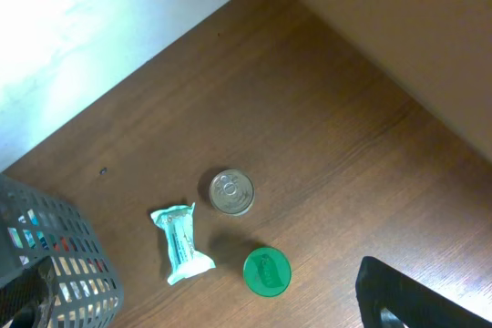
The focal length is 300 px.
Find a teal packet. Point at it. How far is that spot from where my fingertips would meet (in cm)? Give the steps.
Where the fingertips would meet: pixel (208, 271), depth ≈ 9.5 cm
Teal packet: pixel (191, 262), depth ≈ 45.6 cm
Ahead = object depth − fingertip depth = 45.6 − 9.5 = 36.1 cm
Right of the fingertips ≈ -2.6 cm
Down from the fingertips ≈ 11.9 cm
Straight-line distance = √(ahead² + right² + down²) = √(36.1² + (-2.6)² + 11.9²) = 38.1 cm
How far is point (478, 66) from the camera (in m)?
0.387
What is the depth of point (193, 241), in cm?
51.2
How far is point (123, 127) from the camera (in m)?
0.598
